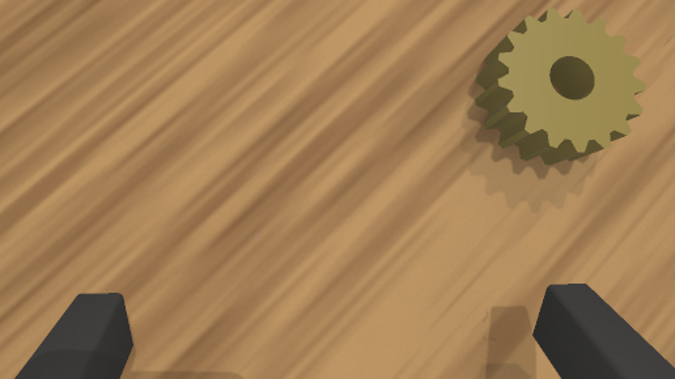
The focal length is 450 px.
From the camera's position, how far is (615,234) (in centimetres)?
11.9

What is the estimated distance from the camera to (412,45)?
0.12 metres

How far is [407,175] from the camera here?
0.12 metres

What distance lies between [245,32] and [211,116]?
25mm

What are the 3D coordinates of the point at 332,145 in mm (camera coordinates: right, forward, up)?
(-1, 115, 11)

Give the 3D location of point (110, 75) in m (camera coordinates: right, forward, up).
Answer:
(-0.058, 0.111, 0.029)

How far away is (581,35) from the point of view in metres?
0.11

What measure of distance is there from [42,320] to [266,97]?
0.244ft

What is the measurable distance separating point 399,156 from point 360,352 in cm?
4.9

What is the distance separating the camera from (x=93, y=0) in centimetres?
11.4

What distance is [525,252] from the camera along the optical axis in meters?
0.12

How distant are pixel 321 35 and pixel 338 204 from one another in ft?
0.15

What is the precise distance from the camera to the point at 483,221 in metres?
0.12

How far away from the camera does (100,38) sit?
112 millimetres
